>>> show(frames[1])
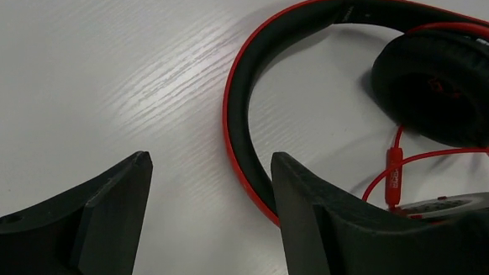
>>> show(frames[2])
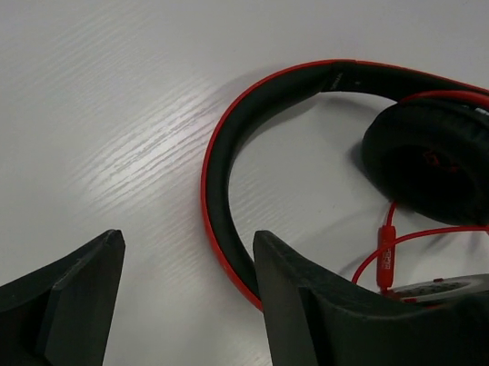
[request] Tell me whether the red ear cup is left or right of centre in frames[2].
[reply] Right.
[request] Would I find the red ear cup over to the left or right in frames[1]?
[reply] Right.
